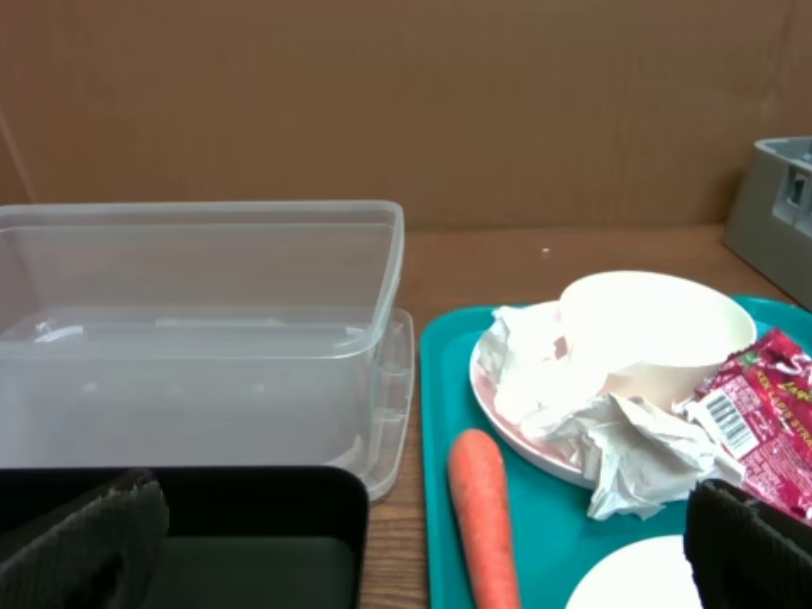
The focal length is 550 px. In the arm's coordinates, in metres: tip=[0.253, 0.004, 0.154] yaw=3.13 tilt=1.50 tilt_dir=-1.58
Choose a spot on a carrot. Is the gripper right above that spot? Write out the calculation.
Carrot: at (481, 525)
Going straight down, the gripper lands: below the picture
Gap right in the picture ≈ 0.024 m
Gap up in the picture ≈ 0.107 m
Picture right, in the arm's axes = (cos(yaw), sin(yaw)) = (cos(3.13), sin(3.13)) = (-1.000, 0.012)
Picture up, in the arm's axes = (-sin(yaw), cos(yaw)) = (-0.012, -1.000)
Move = gap right × picture right + gap up × picture up = 0.024 × (-1.000, 0.012) + 0.107 × (-0.012, -1.000) = (-0.025, -0.107) m
New position = tip + move = (0.253, 0.004) + (-0.025, -0.107) = (0.228, -0.103) m
Distance to move = √((-0.025)² + (-0.107)²) = 0.110 m
Lined up (within 0.02 m)? 0.110 ≥ 0.02, so no
